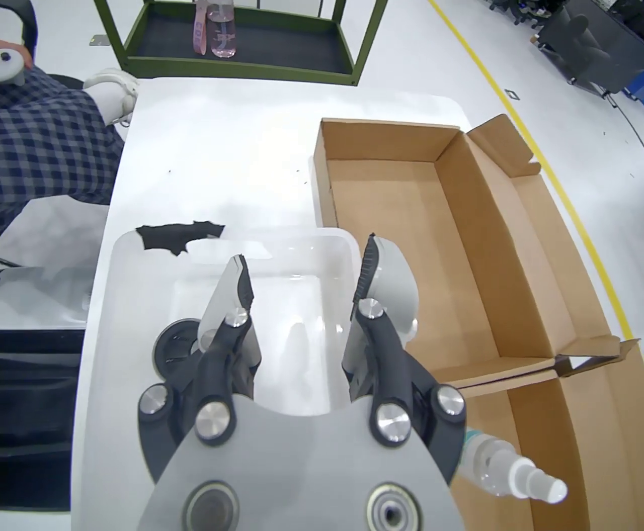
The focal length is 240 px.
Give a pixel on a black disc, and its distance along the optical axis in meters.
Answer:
[171,347], 0.186 meters

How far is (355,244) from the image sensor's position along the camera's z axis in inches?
8.25

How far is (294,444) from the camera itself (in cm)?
5.4

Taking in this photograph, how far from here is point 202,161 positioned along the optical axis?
0.333m

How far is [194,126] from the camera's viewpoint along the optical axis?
35.4cm

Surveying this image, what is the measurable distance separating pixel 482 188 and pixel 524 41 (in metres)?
4.104

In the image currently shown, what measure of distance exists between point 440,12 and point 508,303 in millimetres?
3521

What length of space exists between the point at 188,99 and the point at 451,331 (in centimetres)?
51.2

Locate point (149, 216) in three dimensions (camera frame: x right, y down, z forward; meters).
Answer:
(-0.208, -0.050, 0.292)

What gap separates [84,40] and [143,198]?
1.874 m

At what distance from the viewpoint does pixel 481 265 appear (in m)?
0.314

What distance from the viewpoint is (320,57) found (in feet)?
2.526

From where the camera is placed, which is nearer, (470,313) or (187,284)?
(187,284)

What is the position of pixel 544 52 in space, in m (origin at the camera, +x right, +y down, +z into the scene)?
(2.832, -2.562, 2.630)

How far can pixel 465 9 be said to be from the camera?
256.7 centimetres

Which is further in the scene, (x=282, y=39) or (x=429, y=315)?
(x=282, y=39)

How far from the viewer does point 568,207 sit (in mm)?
1449

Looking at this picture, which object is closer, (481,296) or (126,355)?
(126,355)
